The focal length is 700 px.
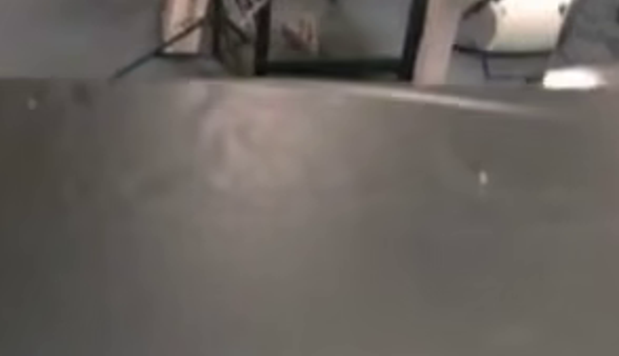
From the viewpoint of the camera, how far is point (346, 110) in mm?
474

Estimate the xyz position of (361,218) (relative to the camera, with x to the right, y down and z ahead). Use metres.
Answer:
(0.026, 0.022, 0.373)

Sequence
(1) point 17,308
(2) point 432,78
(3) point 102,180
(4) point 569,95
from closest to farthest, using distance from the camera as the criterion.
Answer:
(1) point 17,308 → (3) point 102,180 → (4) point 569,95 → (2) point 432,78

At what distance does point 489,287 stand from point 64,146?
0.250m

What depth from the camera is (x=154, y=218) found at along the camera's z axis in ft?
1.157

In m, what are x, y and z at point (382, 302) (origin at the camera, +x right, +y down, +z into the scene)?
(0.032, 0.057, 0.320)

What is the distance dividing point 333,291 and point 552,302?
0.101 m

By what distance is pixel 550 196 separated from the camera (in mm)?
412

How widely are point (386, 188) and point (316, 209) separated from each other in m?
0.046

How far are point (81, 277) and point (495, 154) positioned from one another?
10.31 inches

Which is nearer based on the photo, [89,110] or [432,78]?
[89,110]

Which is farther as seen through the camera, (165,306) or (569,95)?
(569,95)

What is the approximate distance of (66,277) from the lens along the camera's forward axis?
307 millimetres

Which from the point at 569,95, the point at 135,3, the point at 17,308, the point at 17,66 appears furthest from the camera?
the point at 135,3

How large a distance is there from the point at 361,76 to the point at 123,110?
211.6 centimetres

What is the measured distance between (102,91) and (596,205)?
312 mm

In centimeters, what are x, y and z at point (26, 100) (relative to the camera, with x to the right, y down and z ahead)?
(-18.9, -5.3, 44.6)

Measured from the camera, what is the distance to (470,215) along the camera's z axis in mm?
387

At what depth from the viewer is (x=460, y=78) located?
2.608 metres

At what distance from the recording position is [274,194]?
38.4 centimetres

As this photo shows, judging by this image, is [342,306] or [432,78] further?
[432,78]

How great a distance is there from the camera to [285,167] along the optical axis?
0.408 metres

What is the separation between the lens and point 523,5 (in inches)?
108.26
